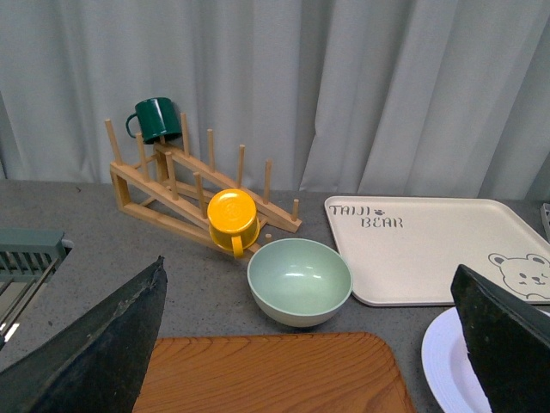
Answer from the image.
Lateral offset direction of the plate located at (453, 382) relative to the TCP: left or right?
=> Right.
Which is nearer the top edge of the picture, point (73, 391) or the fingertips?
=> The fingertips are nearer the top of the picture than point (73, 391).
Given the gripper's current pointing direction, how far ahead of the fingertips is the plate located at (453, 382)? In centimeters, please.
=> That'd be 14.3 centimeters.
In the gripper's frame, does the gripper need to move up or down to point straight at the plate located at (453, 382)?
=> Shift down.
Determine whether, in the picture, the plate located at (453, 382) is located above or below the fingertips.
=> The plate located at (453, 382) appears below the fingertips in the picture.
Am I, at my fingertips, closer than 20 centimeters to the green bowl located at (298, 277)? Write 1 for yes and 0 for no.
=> 0
